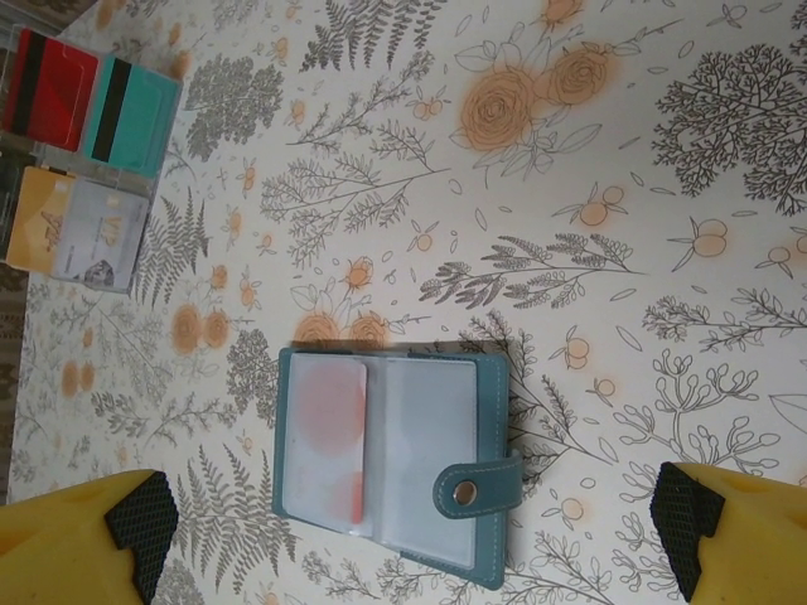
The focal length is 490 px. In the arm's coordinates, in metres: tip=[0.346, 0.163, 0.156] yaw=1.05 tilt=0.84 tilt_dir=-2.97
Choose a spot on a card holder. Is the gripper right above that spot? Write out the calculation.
Card holder: pixel (441, 497)
Going straight down, the gripper lands at: (605, 429)
Gap right in the picture ≈ -0.046 m
Gap up in the picture ≈ -0.021 m
Picture right, in the arm's axes = (cos(yaw), sin(yaw)) = (cos(1.05), sin(1.05)) = (0.498, 0.867)
Picture up, in the arm's axes = (-sin(yaw), cos(yaw)) = (-0.867, 0.498)
Move = gap right × picture right + gap up × picture up = -0.046 × (0.498, 0.867) + (-0.021) × (-0.867, 0.498) = (-0.005, -0.050) m
Goal = tip + move = (0.346, 0.163) + (-0.005, -0.050) = (0.341, 0.113) m
Distance to move = √((-0.005)² + (-0.050)²) = 0.050 m
Lined up (within 0.02 m)? 0.050 ≥ 0.02, so no
